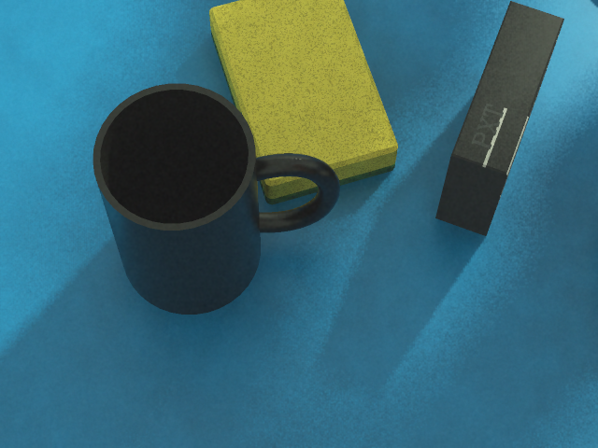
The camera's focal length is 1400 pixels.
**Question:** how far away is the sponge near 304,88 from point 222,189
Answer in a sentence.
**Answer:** That's roughly 63 mm.

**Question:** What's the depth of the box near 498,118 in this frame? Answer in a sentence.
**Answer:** It's about 619 mm away.

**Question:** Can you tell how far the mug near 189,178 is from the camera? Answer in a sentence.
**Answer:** I'd say 672 mm.

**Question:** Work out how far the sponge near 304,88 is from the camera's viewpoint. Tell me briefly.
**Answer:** Around 679 mm.

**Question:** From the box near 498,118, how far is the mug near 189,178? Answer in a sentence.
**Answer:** They're about 153 mm apart.

